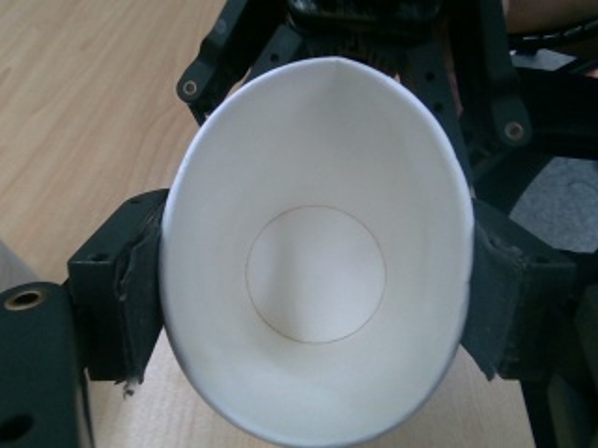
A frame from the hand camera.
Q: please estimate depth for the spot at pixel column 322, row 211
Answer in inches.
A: 4.2 inches
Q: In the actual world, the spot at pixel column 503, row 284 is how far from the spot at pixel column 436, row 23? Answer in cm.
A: 9.2 centimeters
